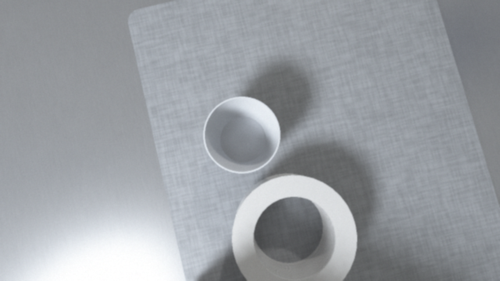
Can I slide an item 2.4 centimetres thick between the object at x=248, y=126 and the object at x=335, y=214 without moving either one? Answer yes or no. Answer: No.
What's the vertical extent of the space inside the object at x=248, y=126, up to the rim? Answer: Approximately 5.5 centimetres.
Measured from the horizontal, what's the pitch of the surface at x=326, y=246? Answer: Approximately 90°.
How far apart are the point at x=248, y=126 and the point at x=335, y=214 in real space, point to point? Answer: Approximately 12.6 centimetres.
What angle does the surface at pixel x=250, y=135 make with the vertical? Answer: Approximately 90°.
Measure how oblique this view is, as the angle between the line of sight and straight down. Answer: Approximately 4°.
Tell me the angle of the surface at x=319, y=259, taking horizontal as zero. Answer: Approximately 90°.
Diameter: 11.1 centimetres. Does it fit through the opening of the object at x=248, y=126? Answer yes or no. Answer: No.
